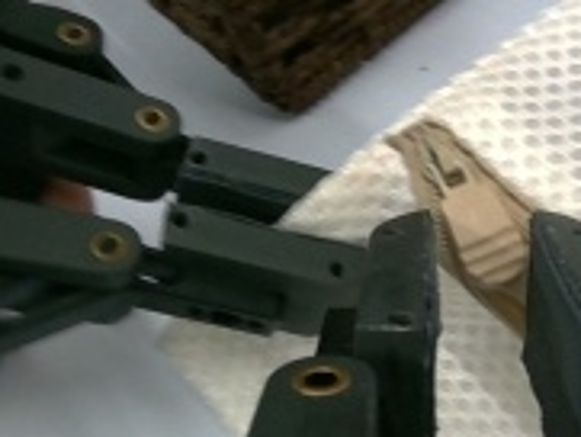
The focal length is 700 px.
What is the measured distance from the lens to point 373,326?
0.227ft

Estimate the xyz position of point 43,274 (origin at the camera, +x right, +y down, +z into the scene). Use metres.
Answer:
(-0.037, 0.009, 0.115)

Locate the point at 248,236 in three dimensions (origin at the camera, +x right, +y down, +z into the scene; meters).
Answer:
(-0.007, 0.003, 0.121)

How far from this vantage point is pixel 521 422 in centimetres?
11.9

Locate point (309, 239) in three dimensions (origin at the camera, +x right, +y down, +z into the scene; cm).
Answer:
(0.4, 0.4, 11.9)

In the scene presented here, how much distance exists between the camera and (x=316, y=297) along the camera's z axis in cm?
11.9

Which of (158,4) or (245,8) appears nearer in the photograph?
(245,8)

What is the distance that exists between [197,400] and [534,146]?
0.097 metres

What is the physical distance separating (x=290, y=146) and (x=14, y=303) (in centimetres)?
9.8

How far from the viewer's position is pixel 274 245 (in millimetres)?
116

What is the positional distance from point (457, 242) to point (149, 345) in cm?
10.4

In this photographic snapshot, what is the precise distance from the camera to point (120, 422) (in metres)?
0.172

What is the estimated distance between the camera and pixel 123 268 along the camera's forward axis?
0.115m

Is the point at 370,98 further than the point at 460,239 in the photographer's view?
Yes

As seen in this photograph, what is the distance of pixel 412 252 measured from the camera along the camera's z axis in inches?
3.26

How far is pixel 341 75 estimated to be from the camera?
0.197m

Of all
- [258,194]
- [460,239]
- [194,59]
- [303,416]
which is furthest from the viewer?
[194,59]

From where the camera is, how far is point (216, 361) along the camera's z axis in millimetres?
163

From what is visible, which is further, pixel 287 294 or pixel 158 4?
pixel 158 4

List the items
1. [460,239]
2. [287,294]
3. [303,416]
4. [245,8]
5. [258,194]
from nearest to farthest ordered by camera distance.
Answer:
[303,416], [460,239], [287,294], [258,194], [245,8]

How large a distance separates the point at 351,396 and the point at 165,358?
12.0 centimetres
